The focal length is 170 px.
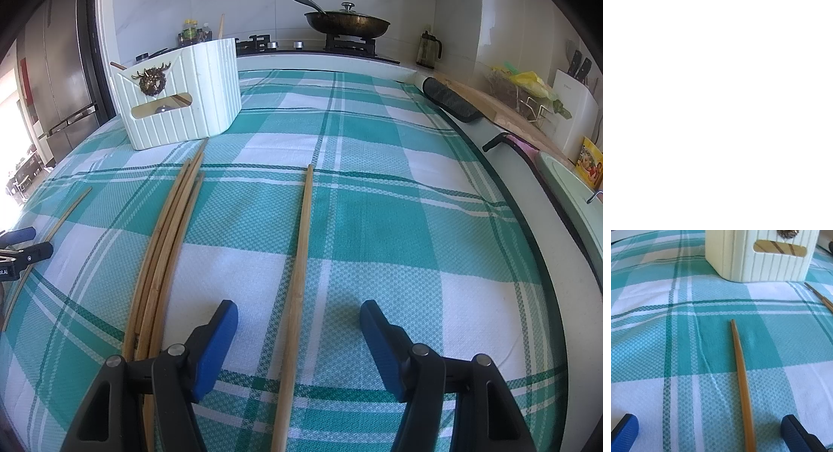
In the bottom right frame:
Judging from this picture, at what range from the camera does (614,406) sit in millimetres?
103

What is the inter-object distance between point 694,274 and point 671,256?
0.111 m

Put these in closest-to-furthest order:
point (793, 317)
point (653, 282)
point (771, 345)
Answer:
1. point (771, 345)
2. point (793, 317)
3. point (653, 282)

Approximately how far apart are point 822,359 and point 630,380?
0.179 meters

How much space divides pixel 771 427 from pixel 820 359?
89 millimetres

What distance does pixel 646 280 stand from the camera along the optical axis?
0.766 ft

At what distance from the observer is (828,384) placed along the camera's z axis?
12.9cm

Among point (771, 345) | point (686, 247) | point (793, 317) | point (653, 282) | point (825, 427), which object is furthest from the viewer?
point (686, 247)

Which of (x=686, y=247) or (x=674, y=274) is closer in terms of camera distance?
(x=674, y=274)

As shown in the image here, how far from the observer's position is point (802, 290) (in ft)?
0.785

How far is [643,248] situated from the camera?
37.6cm

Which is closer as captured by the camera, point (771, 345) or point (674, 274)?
point (771, 345)

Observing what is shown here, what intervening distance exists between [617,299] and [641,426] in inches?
7.19

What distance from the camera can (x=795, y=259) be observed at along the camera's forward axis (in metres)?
0.223

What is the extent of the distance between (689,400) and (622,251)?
0.485m

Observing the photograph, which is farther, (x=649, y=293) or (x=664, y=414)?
(x=649, y=293)

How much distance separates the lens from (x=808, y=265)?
0.242m

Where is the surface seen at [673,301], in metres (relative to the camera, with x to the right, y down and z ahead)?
(-0.056, -0.048, 0.192)

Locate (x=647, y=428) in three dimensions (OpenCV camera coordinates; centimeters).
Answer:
(-5.1, 5.8, 9.6)

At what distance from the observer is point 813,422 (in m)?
0.106

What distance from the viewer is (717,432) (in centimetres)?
9.9

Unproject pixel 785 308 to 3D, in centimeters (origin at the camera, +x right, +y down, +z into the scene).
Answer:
(8.0, -4.3, 19.9)

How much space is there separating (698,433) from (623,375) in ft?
0.259
